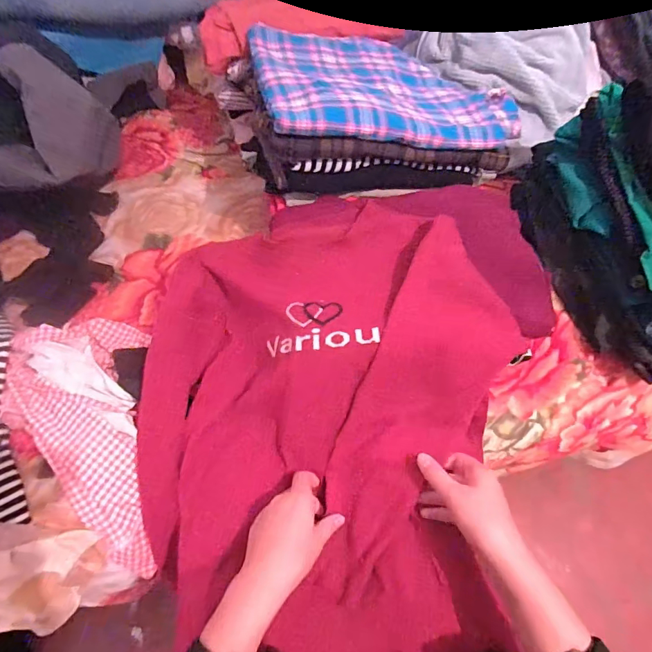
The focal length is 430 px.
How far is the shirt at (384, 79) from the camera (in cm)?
62.9
